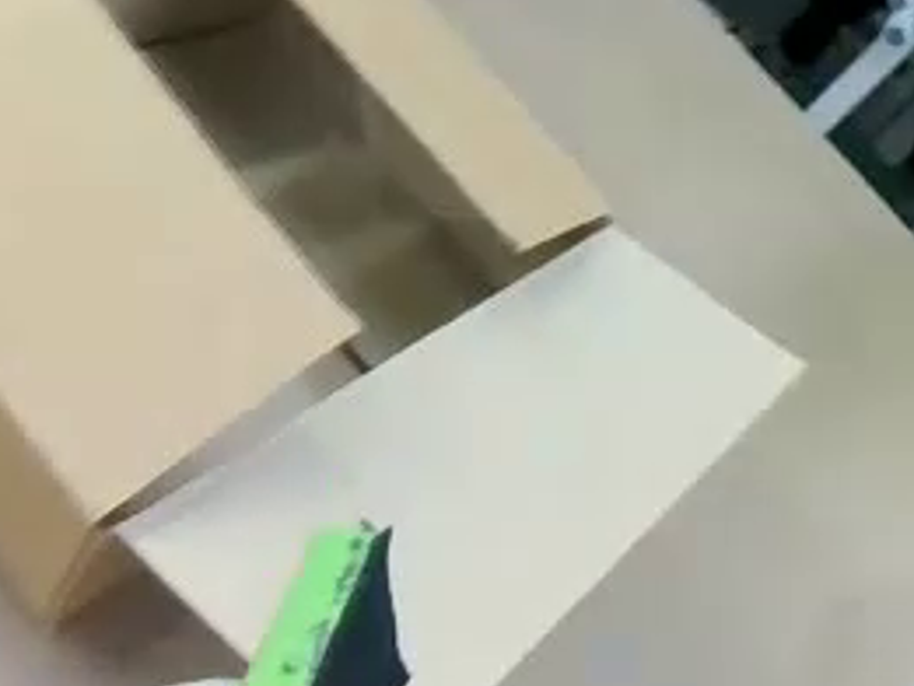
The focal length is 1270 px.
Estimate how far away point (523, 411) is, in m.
0.55
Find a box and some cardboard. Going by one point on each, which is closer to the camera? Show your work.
Box: pixel (124, 187), depth ≈ 45.3 cm
Cardboard: pixel (544, 432), depth ≈ 54.9 cm
Depths: 45.3 < 54.9
Closer to the camera: box
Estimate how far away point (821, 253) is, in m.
1.00
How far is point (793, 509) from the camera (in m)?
0.79
